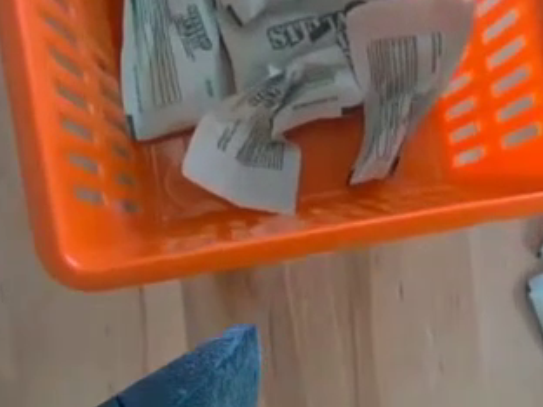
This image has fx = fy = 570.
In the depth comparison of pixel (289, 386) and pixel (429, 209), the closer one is pixel (429, 209).
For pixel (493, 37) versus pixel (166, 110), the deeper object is pixel (166, 110).
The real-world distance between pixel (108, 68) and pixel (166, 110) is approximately 17 millimeters.
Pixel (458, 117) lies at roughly 159 millimeters from the camera.
